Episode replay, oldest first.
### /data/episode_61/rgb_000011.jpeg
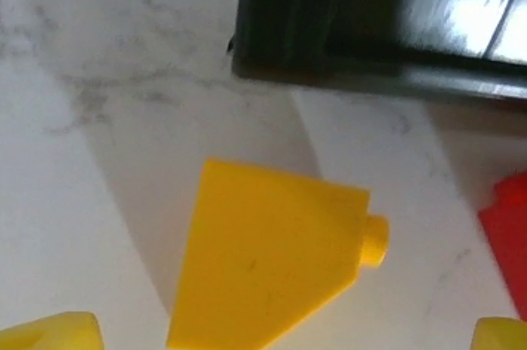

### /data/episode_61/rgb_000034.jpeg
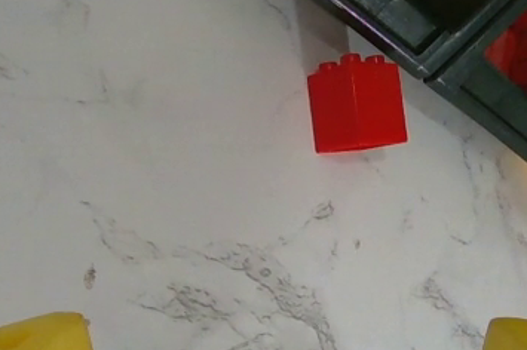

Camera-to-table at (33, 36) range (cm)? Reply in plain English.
It's roughly 21.1 centimetres from the lens.
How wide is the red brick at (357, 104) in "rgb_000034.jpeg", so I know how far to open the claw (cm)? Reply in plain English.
Something like 4.3 centimetres.
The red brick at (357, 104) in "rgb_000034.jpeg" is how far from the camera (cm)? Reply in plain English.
Estimated at 26.1 centimetres.
